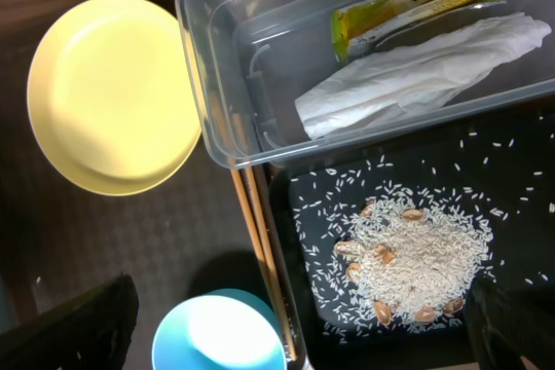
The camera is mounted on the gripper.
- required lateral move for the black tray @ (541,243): right
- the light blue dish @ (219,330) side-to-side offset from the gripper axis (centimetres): 7.8 left
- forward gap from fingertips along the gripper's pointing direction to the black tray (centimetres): 16.7
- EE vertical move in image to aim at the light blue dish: down
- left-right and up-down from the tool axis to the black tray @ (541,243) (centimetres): 20.9 right; 9.3 down
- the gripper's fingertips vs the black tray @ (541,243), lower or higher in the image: lower
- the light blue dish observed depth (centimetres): 32.9
